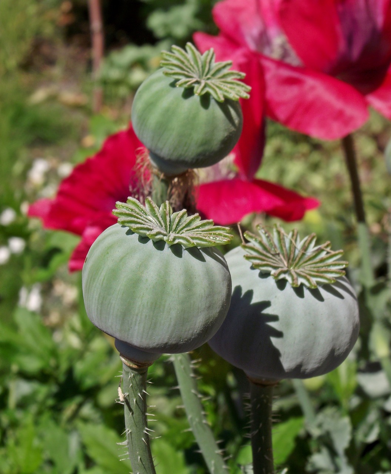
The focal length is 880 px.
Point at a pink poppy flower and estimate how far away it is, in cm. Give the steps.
Position in the image: (123, 181)
Edge pixels: (30, 207), (314, 200)
Size in pixels = sqrt((314 - 30)**2 + (207 - 200)**2) = 284 px
Actual size ~ 11.2 cm
Depth = focal length * actual size / size in pixels = 880 * 11.2 / 284 = 34.7 cm
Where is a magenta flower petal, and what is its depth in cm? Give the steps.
Position in the image: (250, 201)
Edge pixels: (198, 199), (318, 203)
Size in pixels = sqrt((318 - 198)**2 + (203 - 199)**2) = 120 px
Actual size ~ 4.6 cm
Depth = focal length * actual size / size in pixels = 880 * 4.6 / 120 = 33.7 cm
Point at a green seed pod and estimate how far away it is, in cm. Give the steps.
Position in the image: (157, 280)
Edge pixels: (130, 197), (180, 351)
Size in pixels = sqrt((180 - 130)**2 + (351 - 197)**2) = 162 px
Actual size ~ 4.3 cm
Depth = focal length * actual size / size in pixels = 880 * 4.3 / 162 = 23.4 cm
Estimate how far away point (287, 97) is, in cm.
36.2
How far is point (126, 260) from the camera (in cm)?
23.2
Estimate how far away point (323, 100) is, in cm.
35.9
